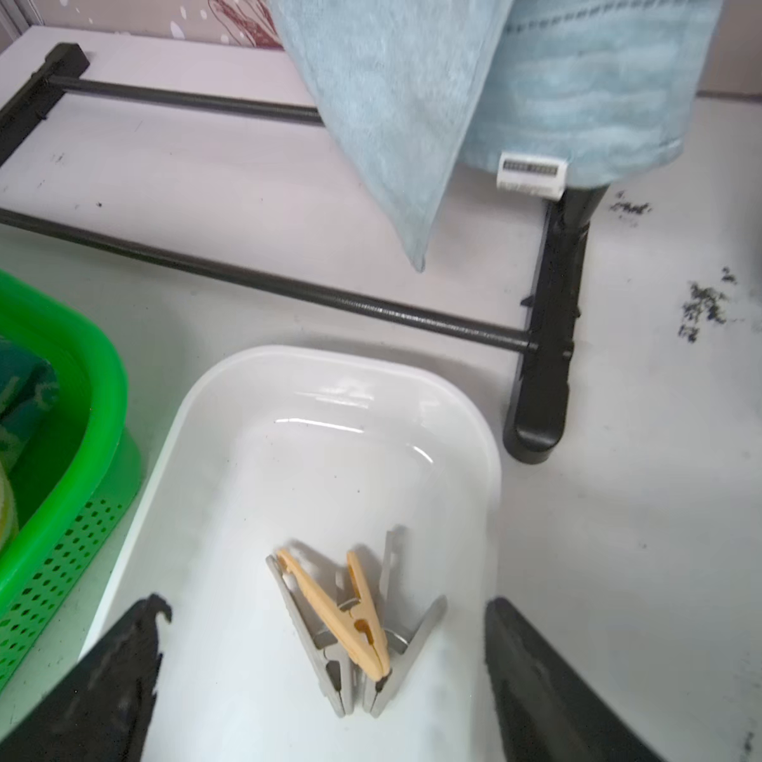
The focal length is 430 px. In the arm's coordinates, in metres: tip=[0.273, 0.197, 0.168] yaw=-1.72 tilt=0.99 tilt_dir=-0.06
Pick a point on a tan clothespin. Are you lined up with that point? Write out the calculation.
Tan clothespin: pixel (355, 625)
Spot straight below the gripper: (361, 631)
Error right in the picture ≈ -0.003 m
Error up in the picture ≈ 0.003 m
Picture right, in the arm's axes = (cos(yaw), sin(yaw)) = (cos(-1.72), sin(-1.72)) = (-0.149, -0.989)
Picture up, in the arm's axes = (-sin(yaw), cos(yaw)) = (0.989, -0.149)
Move = error right × picture right + error up × picture up = -0.003 × (-0.149, -0.989) + 0.003 × (0.989, -0.149) = (0.003, 0.003) m
New position = tip + move = (0.273, 0.197) + (0.003, 0.003) = (0.276, 0.200) m
Length of the move = √(0.003² + 0.003²) = 0.004 m
Lined up (within 0.02 m)? 0.004 < 0.02, so yes
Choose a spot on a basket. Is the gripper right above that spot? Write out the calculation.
Basket: pixel (84, 453)
Spot straight below the gripper: (361, 631)
Error right in the picture ≈ -0.114 m
Error up in the picture ≈ 0.062 m
Picture right, in the arm's axes = (cos(yaw), sin(yaw)) = (cos(-1.72), sin(-1.72)) = (-0.149, -0.989)
Picture up, in the arm's axes = (-sin(yaw), cos(yaw)) = (0.989, -0.149)
Move = error right × picture right + error up × picture up = -0.114 × (-0.149, -0.989) + 0.062 × (0.989, -0.149) = (0.078, 0.104) m
New position = tip + move = (0.273, 0.197) + (0.078, 0.104) = (0.351, 0.301) m
Length of the move = √(0.078² + 0.104²) = 0.130 m
Lined up (within 0.02 m)? 0.130 ≥ 0.02, so no
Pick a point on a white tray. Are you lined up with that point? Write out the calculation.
White tray: pixel (321, 448)
Spot straight below the gripper: (361, 631)
Error right in the picture ≈ -0.022 m
Error up in the picture ≈ 0.095 m
Picture right, in the arm's axes = (cos(yaw), sin(yaw)) = (cos(-1.72), sin(-1.72)) = (-0.149, -0.989)
Picture up, in the arm's axes = (-sin(yaw), cos(yaw)) = (0.989, -0.149)
Move = error right × picture right + error up × picture up = -0.022 × (-0.149, -0.989) + 0.095 × (0.989, -0.149) = (0.097, 0.008) m
New position = tip + move = (0.273, 0.197) + (0.097, 0.008) = (0.370, 0.205) m
Length of the move = √(0.097² + 0.008²) = 0.097 m
Lined up (within 0.02 m)? 0.097 ≥ 0.02, so no
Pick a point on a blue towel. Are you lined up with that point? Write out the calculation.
Blue towel: pixel (435, 80)
Spot straight below the gripper: (361, 631)
Error right in the picture ≈ 0.049 m
Error up in the picture ≈ 0.190 m
Picture right, in the arm's axes = (cos(yaw), sin(yaw)) = (cos(-1.72), sin(-1.72)) = (-0.149, -0.989)
Picture up, in the arm's axes = (-sin(yaw), cos(yaw)) = (0.989, -0.149)
Move = error right × picture right + error up × picture up = 0.049 × (-0.149, -0.989) + 0.190 × (0.989, -0.149) = (0.181, -0.077) m
New position = tip + move = (0.273, 0.197) + (0.181, -0.077) = (0.454, 0.120) m
Length of the move = √(0.181² + (-0.077)²) = 0.197 m
Lined up (within 0.02 m)? 0.197 ≥ 0.02, so no
